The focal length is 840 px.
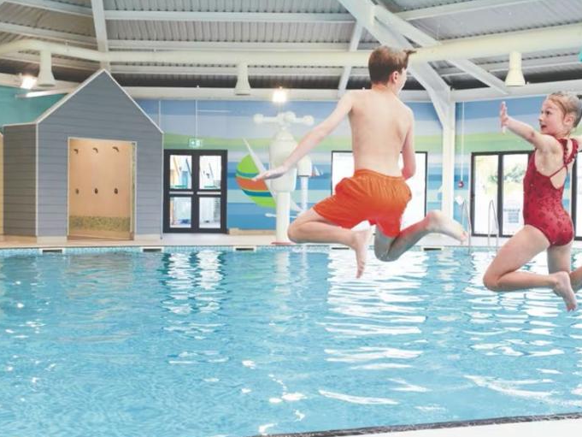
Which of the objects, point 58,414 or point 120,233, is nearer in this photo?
point 58,414

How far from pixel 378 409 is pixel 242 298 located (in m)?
5.47

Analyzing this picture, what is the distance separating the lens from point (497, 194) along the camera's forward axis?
22.3m

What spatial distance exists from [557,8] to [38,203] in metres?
11.6

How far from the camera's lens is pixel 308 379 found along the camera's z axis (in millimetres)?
7016

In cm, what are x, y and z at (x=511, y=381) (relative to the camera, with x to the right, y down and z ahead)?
(183, 136, 692)

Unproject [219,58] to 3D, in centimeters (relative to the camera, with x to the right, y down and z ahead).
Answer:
(-147, -327, 1726)

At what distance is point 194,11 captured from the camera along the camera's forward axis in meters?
18.4

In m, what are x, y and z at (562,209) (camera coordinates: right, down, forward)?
(1.11, -0.03, 3.38)

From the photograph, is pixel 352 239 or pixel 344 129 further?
pixel 344 129

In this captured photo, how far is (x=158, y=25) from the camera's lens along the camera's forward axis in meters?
19.6

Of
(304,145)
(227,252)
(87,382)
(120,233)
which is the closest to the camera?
(304,145)

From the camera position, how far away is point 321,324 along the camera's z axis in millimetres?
9454

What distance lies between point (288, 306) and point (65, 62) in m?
12.6

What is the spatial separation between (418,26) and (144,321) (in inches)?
444

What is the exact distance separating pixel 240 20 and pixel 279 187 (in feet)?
13.3

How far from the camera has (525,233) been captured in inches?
134

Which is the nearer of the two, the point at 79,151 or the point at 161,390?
the point at 161,390

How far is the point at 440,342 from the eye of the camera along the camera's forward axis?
8.50 meters

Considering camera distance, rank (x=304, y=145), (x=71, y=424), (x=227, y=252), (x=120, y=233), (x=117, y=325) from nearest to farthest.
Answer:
(x=304, y=145), (x=71, y=424), (x=117, y=325), (x=227, y=252), (x=120, y=233)

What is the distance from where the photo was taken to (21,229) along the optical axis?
1879cm

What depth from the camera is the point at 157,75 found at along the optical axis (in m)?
22.5

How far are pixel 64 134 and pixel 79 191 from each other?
153 inches
